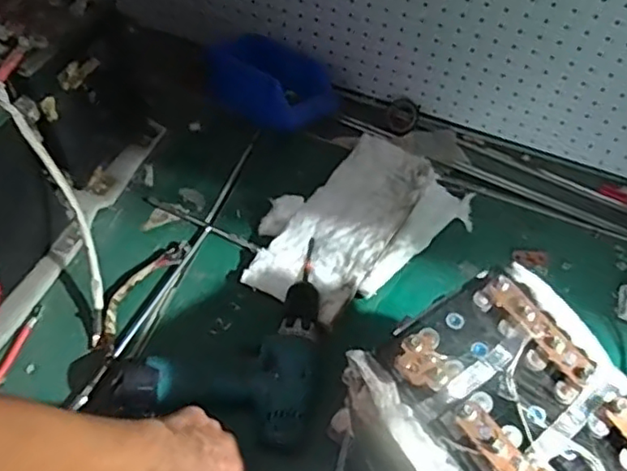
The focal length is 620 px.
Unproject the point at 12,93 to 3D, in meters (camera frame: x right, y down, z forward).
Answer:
(-0.317, -0.149, 0.658)

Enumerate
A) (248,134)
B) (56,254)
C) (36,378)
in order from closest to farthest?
(36,378), (56,254), (248,134)

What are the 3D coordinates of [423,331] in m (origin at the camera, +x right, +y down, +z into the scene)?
(0.087, 0.076, 0.495)

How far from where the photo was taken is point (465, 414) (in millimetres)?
452

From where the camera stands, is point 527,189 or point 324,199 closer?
point 324,199

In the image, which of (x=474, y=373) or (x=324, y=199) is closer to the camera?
(x=474, y=373)

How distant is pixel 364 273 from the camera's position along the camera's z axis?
2.435 feet

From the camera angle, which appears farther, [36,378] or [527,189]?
[527,189]

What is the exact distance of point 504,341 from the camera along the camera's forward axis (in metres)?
0.497

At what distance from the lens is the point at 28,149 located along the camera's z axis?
66.3 cm

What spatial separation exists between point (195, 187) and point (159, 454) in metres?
0.440

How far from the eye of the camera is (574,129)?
2.860 feet

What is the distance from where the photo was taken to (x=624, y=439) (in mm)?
455

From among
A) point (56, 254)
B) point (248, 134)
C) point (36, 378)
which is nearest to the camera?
point (36, 378)

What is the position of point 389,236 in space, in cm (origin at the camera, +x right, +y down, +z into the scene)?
(9.2, 0.1, 75.6)

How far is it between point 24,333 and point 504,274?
533mm

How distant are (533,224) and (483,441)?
44.7cm

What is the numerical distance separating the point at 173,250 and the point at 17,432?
427mm

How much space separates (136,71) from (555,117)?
1.873 ft

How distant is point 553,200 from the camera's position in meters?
0.892

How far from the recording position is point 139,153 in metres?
0.864

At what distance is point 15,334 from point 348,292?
383 mm

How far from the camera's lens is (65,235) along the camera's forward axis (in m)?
0.781
